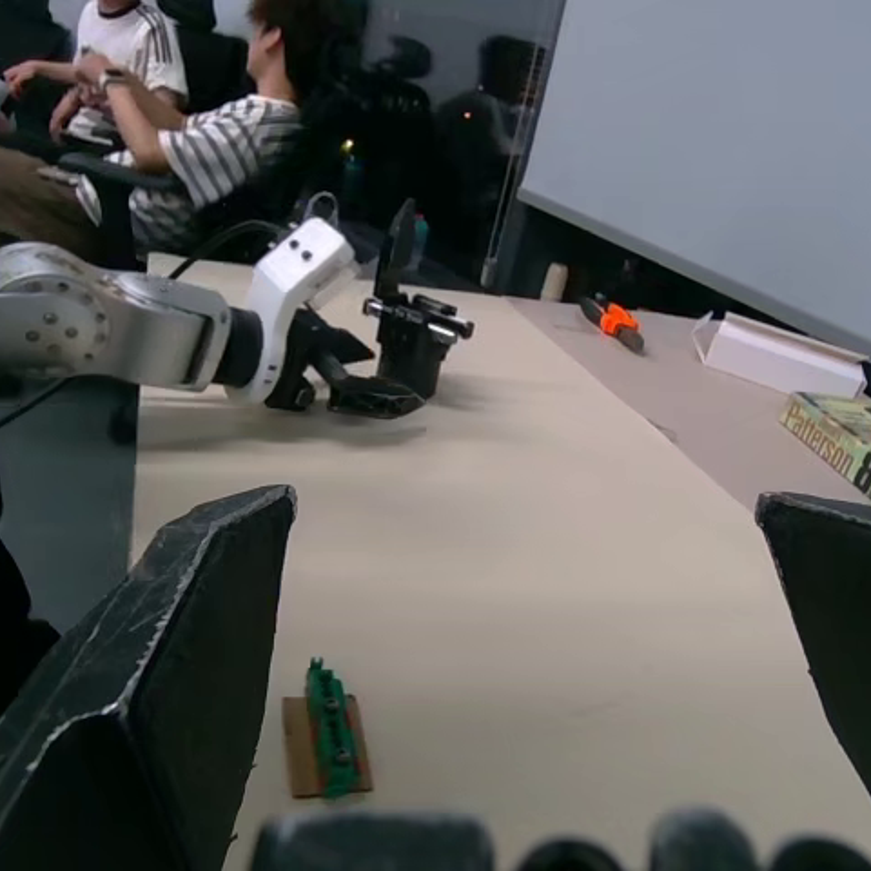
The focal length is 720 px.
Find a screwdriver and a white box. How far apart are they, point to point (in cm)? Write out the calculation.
Screwdriver: pixel (606, 316), depth ≈ 83.0 cm
White box: pixel (777, 358), depth ≈ 77.9 cm
Difference in the image plane ≈ 18.6 cm
Depth difference = 83.0 - 77.9 = 5.1 cm
Total distance = √(difference in the image plane² + depth difference²) = √(18.6² + 5.1²) = 19.3 cm
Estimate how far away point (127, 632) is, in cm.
6.3
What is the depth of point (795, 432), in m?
0.661
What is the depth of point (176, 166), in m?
1.510
